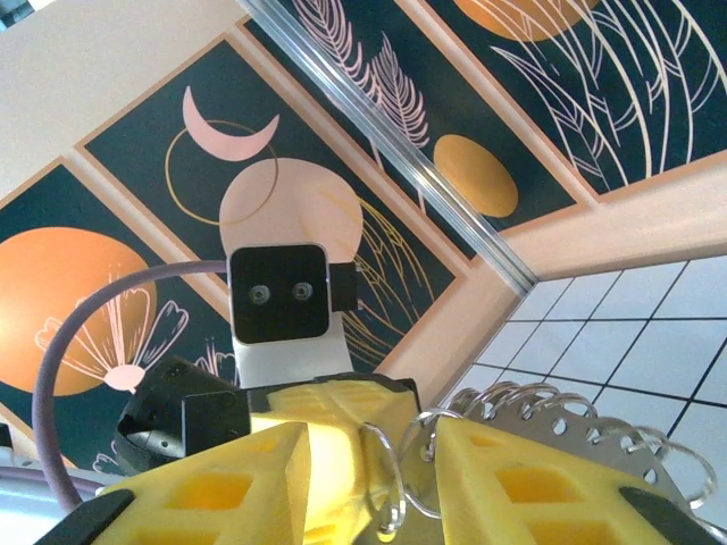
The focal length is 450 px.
the camera and the spot at pixel column 367, row 199 less than 60 cm apart?
A: No B: Yes
A

What's the depth to the spot at pixel column 449, row 299?
A: 146.5 cm B: 85.7 cm C: 50.1 cm
B

How far from the spot at pixel column 61, row 284 is the spot at pixel column 367, row 199?
A: 52.1 cm B: 112.5 cm C: 76.5 cm D: 35.4 cm
A

